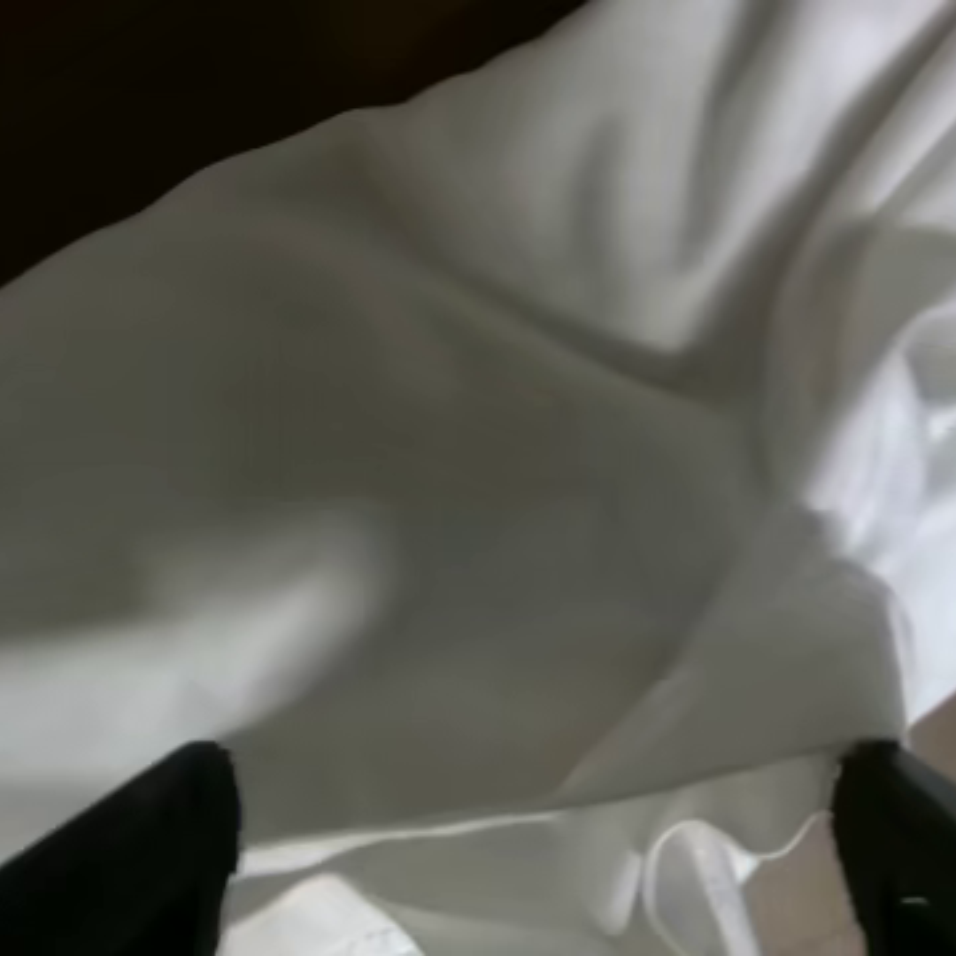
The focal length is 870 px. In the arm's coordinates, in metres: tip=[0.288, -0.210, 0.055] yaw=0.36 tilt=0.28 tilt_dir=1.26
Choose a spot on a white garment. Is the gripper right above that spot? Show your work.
White garment: pixel (519, 466)
Where the gripper would land: (481, 613)
Error right in the image ≈ 0.006 m
Error up in the image ≈ 0.025 m
Image right, in the arm's axes = (cos(yaw), sin(yaw)) = (cos(0.36), sin(0.36)) = (0.936, 0.352)
Image up, in the arm's axes = (-sin(yaw), cos(yaw)) = (-0.352, 0.936)
Move = error right * image right + error up * image up = 0.006 * (0.936, 0.352) + 0.025 * (-0.352, 0.936) = (-0.003, 0.026) m
Goal = tip + move = (0.288, -0.210) + (-0.003, 0.026) = (0.285, -0.184) m
Length of the move = sqrt((-0.003)^2 + 0.026^2) = 0.026 m
Lined up (within 0.02 m)? 0.026 >= 0.02, so no
